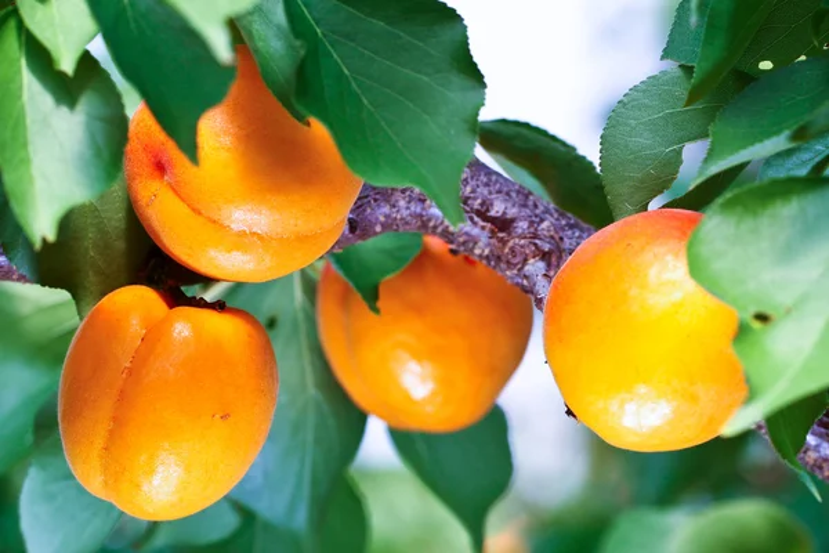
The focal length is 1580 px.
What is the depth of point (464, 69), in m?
0.324
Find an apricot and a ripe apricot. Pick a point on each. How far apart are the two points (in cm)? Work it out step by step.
Apricot: pixel (241, 185), depth ≈ 33.0 cm
Ripe apricot: pixel (641, 336), depth ≈ 31.4 cm
Difference across the image ≈ 8.7 cm
Depth difference = 33.0 − 31.4 = 1.6 cm
Total distance = √(difference across the image² + depth difference²) = √(8.7² + 1.6²) = 8.8 cm
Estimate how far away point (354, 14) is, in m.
0.325
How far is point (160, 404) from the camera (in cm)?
34.2
